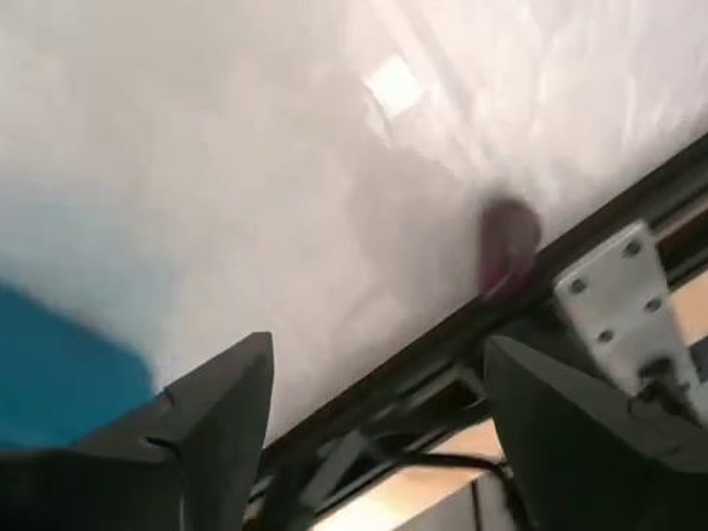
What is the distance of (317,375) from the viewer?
261 millimetres

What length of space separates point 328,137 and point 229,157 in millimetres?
39

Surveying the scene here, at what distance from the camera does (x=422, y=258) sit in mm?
234

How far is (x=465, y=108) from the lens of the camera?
19.6cm

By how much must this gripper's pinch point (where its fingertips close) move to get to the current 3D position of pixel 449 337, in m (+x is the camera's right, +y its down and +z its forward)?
(0.043, 0.019, 0.148)

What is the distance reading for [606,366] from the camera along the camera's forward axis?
0.670 feet

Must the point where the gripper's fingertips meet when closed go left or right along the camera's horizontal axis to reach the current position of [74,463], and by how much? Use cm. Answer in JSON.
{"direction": "left", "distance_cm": 2.9}

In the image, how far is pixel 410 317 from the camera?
0.839ft

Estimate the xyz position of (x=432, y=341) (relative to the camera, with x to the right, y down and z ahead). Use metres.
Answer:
(0.043, 0.041, 0.261)

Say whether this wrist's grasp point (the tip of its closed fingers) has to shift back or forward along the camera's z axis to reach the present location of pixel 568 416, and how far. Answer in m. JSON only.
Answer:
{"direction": "back", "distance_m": 0.034}

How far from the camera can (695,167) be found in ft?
0.772

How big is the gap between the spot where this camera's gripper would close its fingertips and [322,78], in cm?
10.9

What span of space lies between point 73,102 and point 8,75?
1.9 centimetres

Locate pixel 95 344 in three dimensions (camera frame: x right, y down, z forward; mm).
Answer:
(-108, 33, 195)

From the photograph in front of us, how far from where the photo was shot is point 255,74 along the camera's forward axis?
0.166 m

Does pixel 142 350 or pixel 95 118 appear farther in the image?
pixel 142 350

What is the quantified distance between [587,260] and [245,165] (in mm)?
171

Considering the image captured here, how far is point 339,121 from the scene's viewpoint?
18.4cm

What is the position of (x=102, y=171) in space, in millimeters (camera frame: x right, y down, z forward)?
(-91, -34, 169)

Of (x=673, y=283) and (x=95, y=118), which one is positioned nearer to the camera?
(x=95, y=118)

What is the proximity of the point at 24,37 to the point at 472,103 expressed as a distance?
0.158 m

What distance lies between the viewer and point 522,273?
0.800 ft

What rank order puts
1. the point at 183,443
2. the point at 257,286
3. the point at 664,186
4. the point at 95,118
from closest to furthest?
the point at 183,443 → the point at 95,118 → the point at 257,286 → the point at 664,186

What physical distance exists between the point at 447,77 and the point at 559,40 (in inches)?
1.90

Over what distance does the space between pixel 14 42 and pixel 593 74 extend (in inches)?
8.41

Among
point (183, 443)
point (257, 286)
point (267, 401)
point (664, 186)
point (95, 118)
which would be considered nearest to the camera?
point (183, 443)

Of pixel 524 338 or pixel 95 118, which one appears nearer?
pixel 95 118
